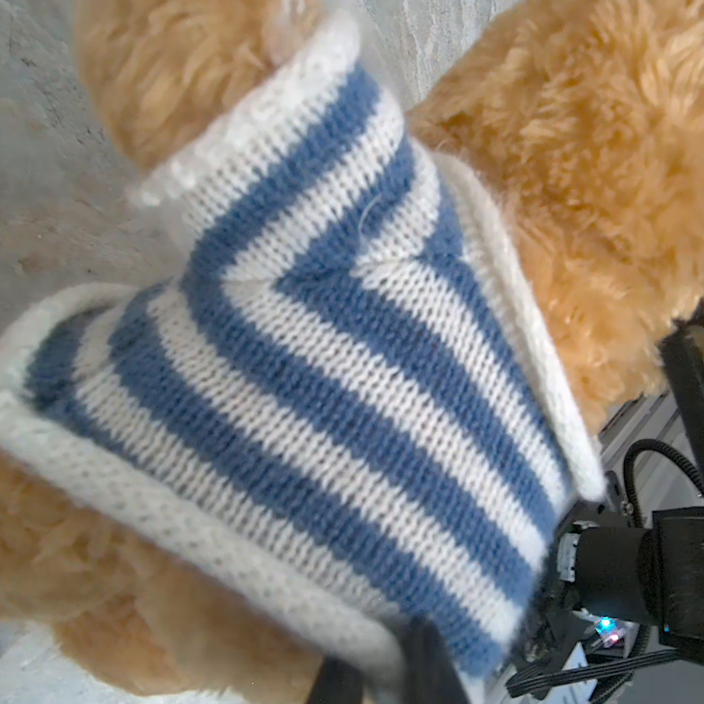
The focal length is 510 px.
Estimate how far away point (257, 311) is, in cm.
8.6
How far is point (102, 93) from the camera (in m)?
0.082
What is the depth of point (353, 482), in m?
0.085
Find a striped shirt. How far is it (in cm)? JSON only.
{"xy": [310, 409], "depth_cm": 8.5}
